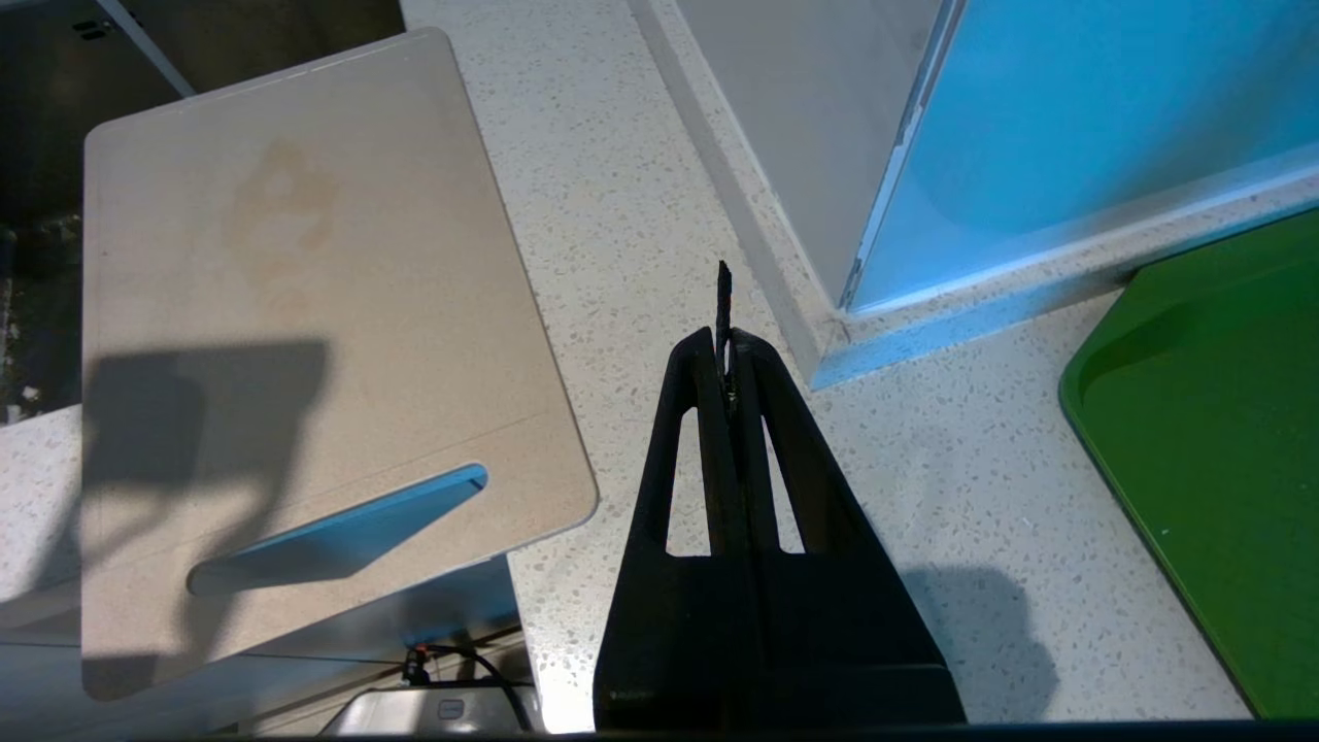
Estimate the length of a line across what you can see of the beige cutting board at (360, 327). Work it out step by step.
Actual span ≈ 24.8 cm
Edge pixels: (84, 420), (525, 273)
Apparent span = sqrt((525 - 84)^2 + (420 - 273)^2) = 465 px
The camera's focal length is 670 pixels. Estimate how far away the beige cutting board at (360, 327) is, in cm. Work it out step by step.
Depth = focal length * actual span / apparent span = 670 * 24.8 / 465 = 35.7 cm
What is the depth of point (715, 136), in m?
0.371
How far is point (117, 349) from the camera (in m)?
0.369
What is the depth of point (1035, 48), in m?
0.206
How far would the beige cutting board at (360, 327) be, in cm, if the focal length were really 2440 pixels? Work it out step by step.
Depth = focal length * actual span / apparent span = 2440 * 24.8 / 465 = 130.1 cm
